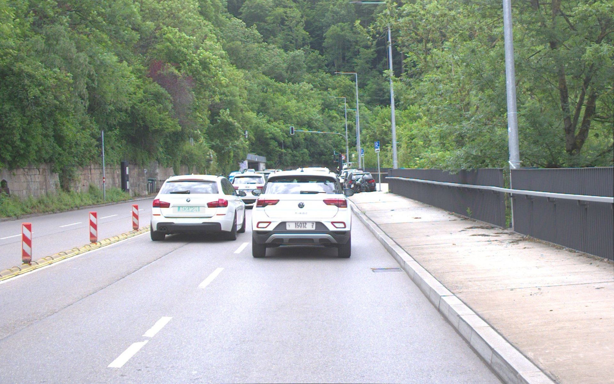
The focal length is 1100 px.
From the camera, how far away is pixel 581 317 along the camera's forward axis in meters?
10.3

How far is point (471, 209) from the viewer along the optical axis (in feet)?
100

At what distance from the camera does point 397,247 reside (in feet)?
69.5

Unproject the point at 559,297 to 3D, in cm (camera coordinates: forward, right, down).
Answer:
(1181, 275, 117)

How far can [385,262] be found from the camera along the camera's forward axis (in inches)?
744

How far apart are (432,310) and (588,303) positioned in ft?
6.88

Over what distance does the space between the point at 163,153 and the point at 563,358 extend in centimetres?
6882

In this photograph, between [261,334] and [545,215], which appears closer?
[261,334]

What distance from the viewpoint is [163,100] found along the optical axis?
213 ft

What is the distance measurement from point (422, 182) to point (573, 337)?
3610 cm

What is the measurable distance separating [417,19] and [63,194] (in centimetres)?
1917

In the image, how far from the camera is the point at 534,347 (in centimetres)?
902

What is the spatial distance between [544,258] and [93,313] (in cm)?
750

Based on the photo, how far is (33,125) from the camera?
4087 cm

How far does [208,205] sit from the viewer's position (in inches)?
903

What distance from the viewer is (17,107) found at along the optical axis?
40.4 metres

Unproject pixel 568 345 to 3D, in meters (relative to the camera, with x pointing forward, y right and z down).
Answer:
(8.84, 2.12, 1.26)

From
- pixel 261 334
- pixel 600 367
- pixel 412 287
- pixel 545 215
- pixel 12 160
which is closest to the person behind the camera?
pixel 600 367

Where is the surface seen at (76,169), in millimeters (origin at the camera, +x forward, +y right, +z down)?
(51391, -10726, -870)

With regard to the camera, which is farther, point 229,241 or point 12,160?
point 12,160

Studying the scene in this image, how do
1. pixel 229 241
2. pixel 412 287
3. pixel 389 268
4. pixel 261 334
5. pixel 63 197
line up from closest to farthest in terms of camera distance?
pixel 261 334
pixel 412 287
pixel 389 268
pixel 229 241
pixel 63 197

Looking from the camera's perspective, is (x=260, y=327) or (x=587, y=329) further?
(x=260, y=327)

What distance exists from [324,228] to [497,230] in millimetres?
6597
